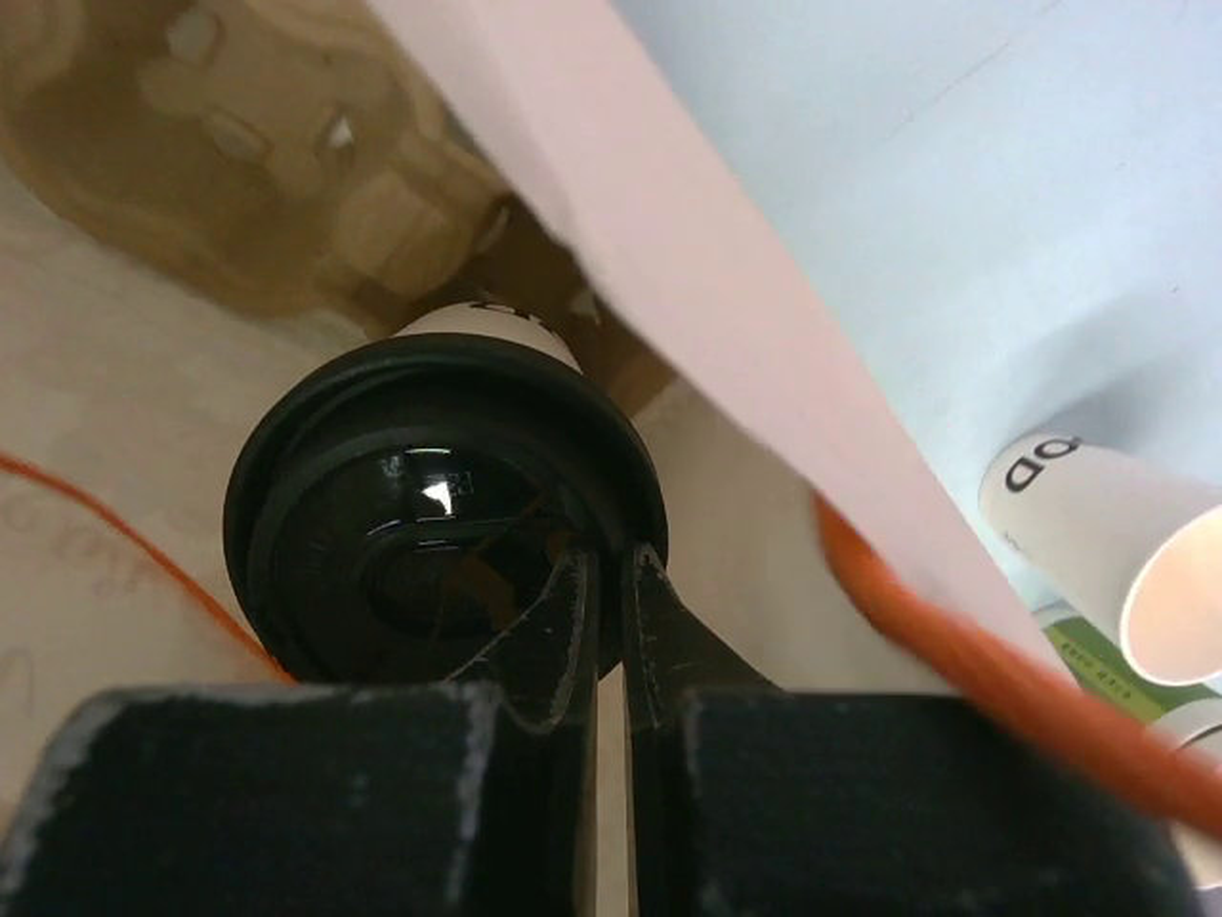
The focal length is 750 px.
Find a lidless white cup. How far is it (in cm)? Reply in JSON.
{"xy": [1121, 533], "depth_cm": 29.8}
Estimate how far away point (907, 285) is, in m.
0.338
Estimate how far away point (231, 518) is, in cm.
14.2
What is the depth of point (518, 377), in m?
0.139
